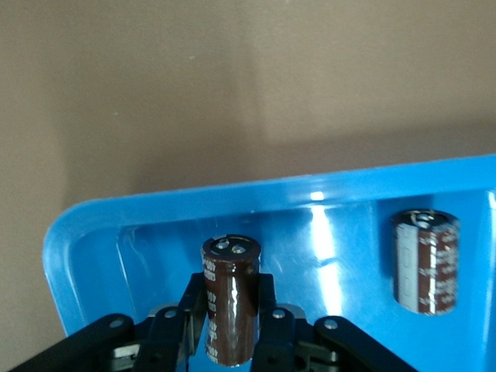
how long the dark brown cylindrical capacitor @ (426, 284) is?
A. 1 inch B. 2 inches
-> B
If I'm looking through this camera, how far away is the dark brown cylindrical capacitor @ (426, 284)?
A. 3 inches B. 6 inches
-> B
